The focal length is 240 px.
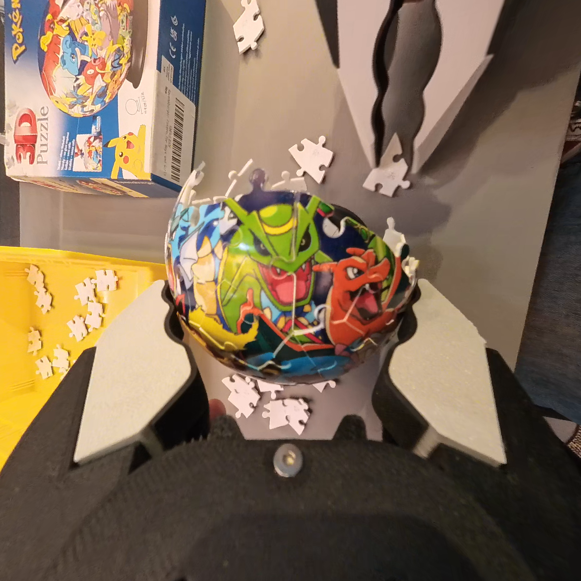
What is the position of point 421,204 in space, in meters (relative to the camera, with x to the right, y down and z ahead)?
(0.095, -0.062, 0.177)

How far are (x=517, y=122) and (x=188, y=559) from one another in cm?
25.0

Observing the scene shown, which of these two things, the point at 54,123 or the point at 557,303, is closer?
the point at 557,303

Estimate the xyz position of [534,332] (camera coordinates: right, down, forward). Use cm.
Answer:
(19.3, 3.3, 19.3)

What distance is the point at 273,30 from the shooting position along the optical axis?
0.671 ft

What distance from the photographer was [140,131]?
0.197 m

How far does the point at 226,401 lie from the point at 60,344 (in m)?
0.256

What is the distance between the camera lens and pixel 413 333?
85mm

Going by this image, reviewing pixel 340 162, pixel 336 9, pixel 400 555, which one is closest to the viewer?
pixel 400 555

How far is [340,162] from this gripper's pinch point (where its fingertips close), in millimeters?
112

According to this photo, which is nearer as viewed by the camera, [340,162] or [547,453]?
[547,453]

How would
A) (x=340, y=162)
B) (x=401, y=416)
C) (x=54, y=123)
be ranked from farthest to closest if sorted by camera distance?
(x=54, y=123)
(x=340, y=162)
(x=401, y=416)

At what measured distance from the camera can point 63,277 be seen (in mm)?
313

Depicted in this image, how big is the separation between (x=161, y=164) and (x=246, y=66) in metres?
0.116

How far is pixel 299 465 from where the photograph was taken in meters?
0.049

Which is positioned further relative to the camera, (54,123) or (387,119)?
(54,123)

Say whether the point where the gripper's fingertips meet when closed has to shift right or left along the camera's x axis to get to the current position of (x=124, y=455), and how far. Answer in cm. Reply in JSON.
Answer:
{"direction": "left", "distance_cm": 3.6}

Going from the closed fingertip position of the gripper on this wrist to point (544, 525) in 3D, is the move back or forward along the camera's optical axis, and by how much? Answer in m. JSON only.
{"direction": "back", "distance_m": 0.099}

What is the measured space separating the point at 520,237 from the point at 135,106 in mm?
301

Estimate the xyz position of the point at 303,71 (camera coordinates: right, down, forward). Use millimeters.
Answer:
(11, -179, 199)

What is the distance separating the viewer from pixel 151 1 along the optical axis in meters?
0.185

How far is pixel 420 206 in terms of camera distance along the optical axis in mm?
177

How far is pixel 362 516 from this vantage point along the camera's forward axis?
4.2cm

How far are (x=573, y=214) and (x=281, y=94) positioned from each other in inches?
9.74

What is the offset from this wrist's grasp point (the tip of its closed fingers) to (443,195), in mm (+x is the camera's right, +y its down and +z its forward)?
(108, -57, 30)

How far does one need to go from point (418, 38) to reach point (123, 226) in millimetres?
316

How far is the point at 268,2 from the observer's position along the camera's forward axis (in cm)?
20.4
